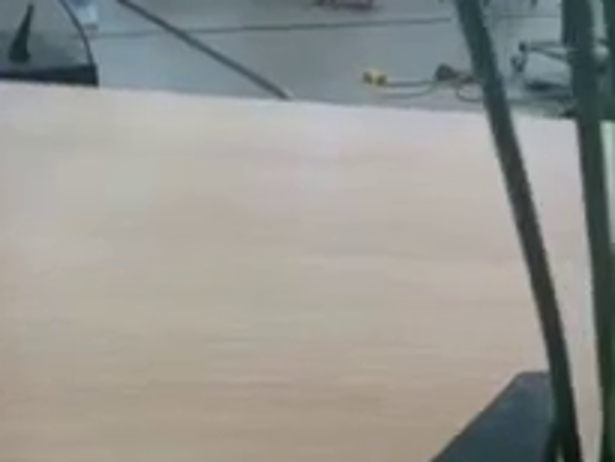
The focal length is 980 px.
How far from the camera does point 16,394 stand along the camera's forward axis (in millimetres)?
157

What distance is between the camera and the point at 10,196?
0.237 meters

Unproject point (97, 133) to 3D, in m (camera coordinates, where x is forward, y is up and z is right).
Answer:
(0.284, 0.026, -0.054)

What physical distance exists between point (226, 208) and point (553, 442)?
15.4 cm

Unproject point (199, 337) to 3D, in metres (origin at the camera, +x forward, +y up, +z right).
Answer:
(0.174, -0.018, -0.017)

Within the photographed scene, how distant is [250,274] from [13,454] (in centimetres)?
6.7

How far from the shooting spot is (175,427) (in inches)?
5.81

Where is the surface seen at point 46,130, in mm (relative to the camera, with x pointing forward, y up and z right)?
(285, 27, -68)

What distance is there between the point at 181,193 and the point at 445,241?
0.065 m

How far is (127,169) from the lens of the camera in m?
0.255

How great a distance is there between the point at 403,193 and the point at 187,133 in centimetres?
7.2

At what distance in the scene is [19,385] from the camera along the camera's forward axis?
0.159m

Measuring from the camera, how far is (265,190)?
24.5 cm

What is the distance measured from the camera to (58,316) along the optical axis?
181 millimetres

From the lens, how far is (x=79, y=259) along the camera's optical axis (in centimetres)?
20.4

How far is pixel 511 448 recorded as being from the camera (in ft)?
0.265

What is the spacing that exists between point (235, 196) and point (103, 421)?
0.322 feet
